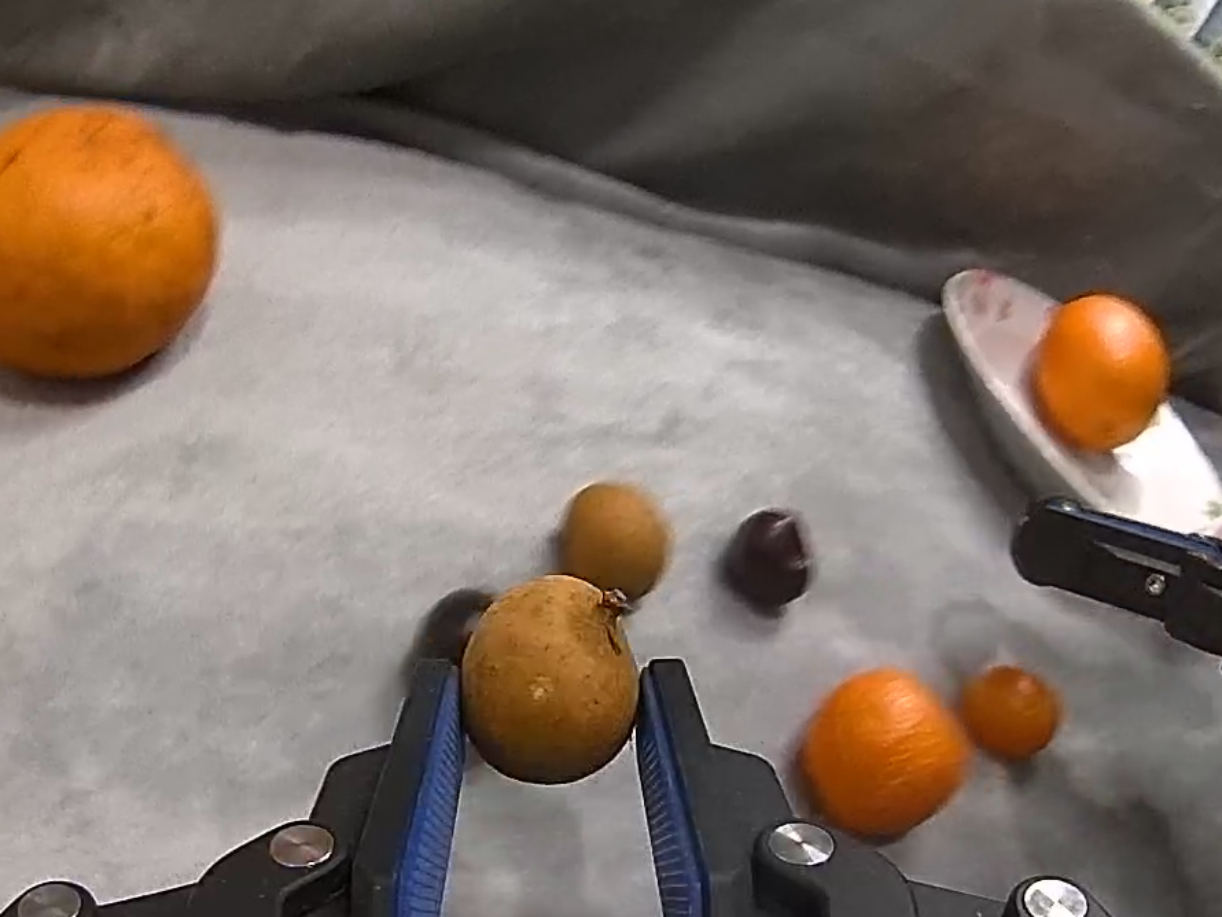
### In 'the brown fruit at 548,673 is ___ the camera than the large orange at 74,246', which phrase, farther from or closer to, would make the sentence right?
Closer to.

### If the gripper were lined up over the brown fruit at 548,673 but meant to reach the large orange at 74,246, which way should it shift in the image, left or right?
Left.

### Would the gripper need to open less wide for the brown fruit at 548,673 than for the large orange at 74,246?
Yes.

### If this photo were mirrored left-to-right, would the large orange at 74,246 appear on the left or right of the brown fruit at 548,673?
Right.

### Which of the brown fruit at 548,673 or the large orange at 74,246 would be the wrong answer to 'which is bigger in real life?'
The brown fruit.

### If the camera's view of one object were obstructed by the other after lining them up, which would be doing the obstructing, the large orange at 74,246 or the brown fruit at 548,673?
The brown fruit.

